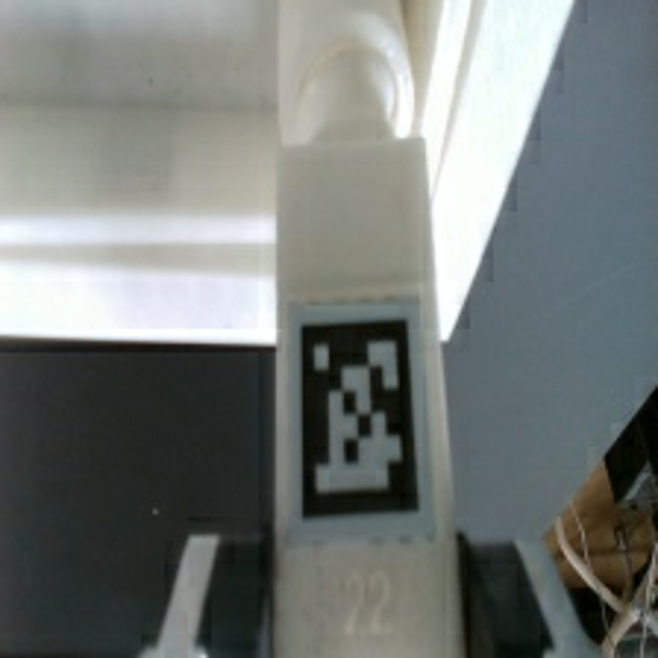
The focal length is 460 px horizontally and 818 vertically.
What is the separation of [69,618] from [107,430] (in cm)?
16.5

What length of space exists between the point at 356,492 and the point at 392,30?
0.071m

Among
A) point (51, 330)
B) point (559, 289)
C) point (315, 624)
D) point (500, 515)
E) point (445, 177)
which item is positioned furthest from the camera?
point (500, 515)

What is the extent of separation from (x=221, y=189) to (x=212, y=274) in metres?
0.016

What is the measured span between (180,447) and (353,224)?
0.593ft

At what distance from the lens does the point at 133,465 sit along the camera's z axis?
0.243 m

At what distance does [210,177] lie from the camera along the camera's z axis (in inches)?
5.33

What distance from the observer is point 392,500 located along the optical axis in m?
0.077

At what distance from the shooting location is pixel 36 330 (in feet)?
0.479

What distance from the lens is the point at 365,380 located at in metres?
0.080

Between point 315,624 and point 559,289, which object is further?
point 559,289

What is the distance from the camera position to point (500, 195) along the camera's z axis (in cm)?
13.1

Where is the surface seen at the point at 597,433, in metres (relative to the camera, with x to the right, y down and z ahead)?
(0.154, 0.036, 0.272)

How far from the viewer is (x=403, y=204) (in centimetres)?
8.4

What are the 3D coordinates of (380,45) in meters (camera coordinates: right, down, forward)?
(0.012, -0.039, 0.115)

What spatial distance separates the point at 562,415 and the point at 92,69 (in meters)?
0.243

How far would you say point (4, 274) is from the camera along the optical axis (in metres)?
0.133

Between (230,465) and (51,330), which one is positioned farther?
(230,465)

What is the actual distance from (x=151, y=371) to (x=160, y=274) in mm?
75

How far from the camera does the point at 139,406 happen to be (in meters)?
0.218

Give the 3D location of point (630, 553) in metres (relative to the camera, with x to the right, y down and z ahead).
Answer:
(1.521, 0.664, 2.385)

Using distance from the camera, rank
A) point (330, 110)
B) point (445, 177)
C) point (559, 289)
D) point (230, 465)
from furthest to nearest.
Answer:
point (230, 465) > point (559, 289) > point (445, 177) > point (330, 110)

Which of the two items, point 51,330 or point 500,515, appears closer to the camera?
point 51,330
